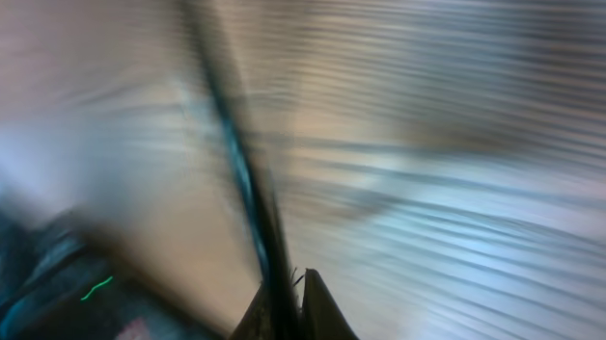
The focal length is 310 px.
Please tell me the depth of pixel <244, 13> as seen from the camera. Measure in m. Approximately 0.126 m.
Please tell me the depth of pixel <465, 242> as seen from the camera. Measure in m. Approximately 0.118 m.
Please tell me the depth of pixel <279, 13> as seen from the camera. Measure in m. Approximately 0.118 m.
